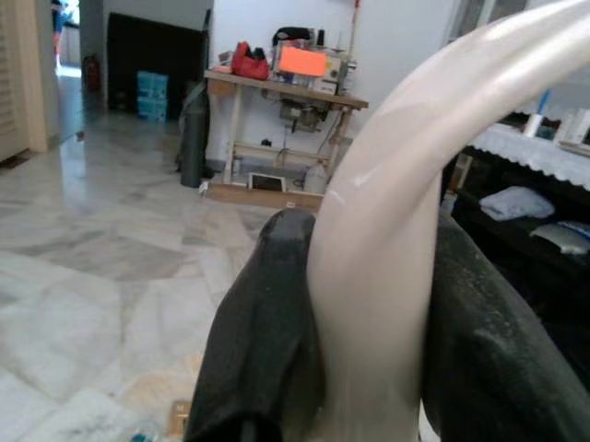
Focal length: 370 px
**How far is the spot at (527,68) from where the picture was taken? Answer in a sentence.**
The estimated depth of the spot at (527,68) from the camera is 8.0 cm.

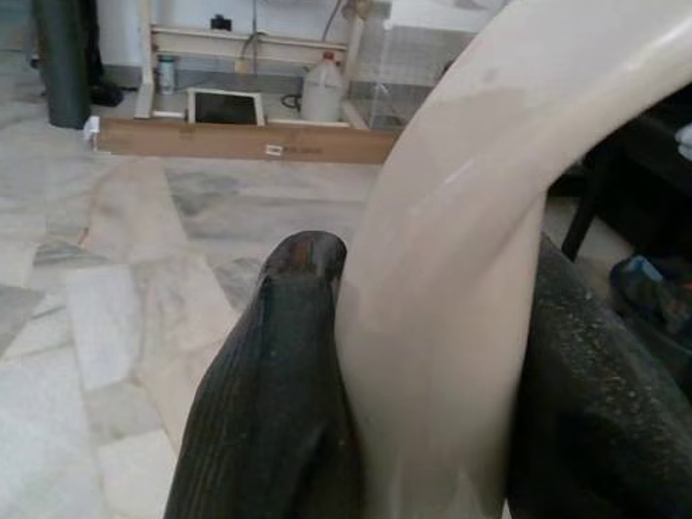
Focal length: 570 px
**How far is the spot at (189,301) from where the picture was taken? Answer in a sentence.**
The estimated depth of the spot at (189,301) from the camera is 118.2 cm.

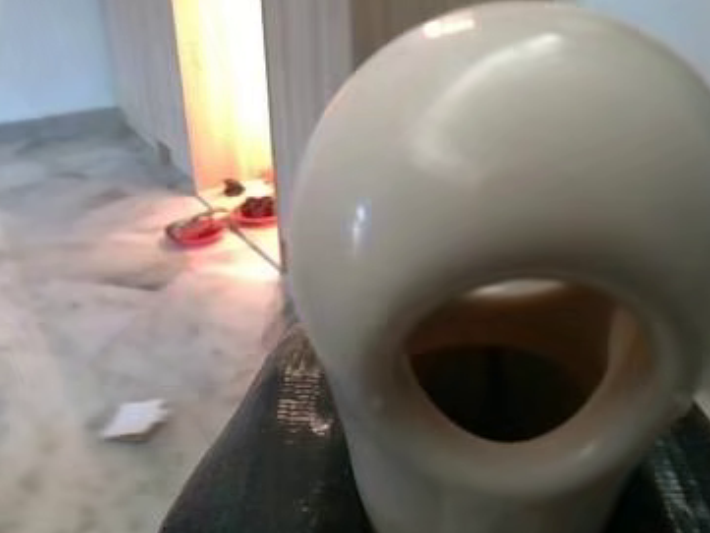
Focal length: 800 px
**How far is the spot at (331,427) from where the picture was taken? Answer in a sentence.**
The estimated depth of the spot at (331,427) from the camera is 6.7 cm.

